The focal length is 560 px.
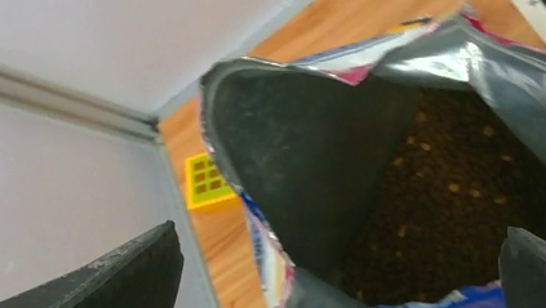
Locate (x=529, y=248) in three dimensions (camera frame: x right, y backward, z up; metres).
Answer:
(0.058, -0.120, -0.021)

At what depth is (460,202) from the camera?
45.2 cm

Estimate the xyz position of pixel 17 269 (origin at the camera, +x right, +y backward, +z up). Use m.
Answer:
(-0.237, -0.551, -0.109)

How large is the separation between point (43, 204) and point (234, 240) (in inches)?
8.18

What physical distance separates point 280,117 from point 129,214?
0.398 m

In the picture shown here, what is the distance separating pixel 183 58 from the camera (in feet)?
2.396

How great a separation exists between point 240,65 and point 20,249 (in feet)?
1.218

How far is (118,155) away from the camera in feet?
2.468

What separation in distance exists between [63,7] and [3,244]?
246 millimetres

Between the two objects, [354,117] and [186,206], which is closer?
[354,117]

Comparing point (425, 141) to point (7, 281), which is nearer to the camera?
point (425, 141)

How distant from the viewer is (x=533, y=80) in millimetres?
247

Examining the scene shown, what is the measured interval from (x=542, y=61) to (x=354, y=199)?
25.8 centimetres

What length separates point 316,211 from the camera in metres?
0.449

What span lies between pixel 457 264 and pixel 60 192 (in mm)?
433

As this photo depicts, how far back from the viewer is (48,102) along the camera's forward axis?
0.693 m

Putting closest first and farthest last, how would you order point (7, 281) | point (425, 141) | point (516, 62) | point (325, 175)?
1. point (516, 62)
2. point (325, 175)
3. point (425, 141)
4. point (7, 281)

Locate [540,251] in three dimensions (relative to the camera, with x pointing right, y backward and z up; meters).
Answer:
(0.058, -0.115, -0.021)

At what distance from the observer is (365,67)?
28.0 cm

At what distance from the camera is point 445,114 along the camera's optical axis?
1.496 feet

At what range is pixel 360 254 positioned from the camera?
1.644ft

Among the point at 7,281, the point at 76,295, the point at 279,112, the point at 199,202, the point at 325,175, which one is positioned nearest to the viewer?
the point at 76,295

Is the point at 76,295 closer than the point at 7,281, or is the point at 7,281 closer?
the point at 76,295
